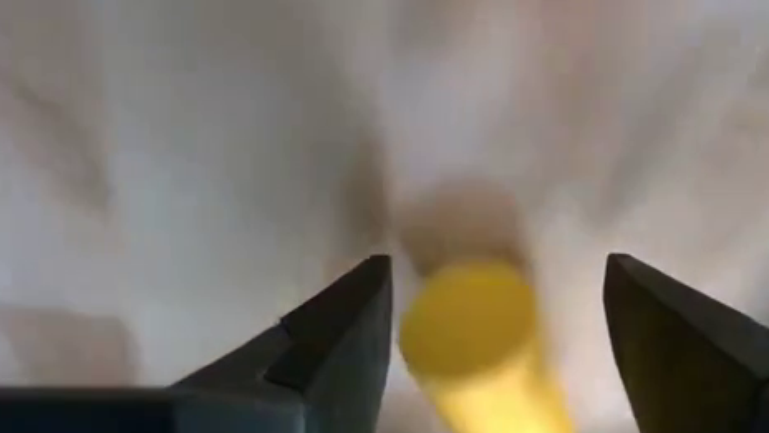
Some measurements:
Operator: Fingertips to the yellow block @ x=476, y=344, what's the distance?
Robot: 1.3 cm
